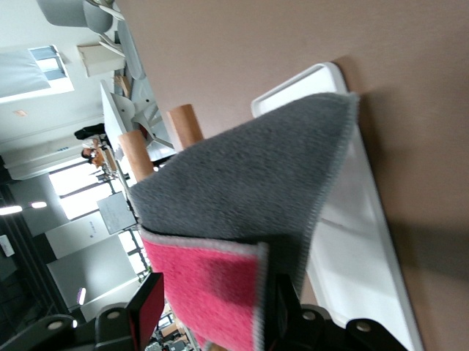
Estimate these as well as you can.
> What's the horizontal offset of the pink cloth at (214, 277) from the tool tip in this view, in centimeters? Format: JSON Count right as positive.
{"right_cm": -0.2}
> How far does the pink cloth at (214, 277) lie from the point of view of this shot, in centimeters? Format: JSON
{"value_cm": 15.4}
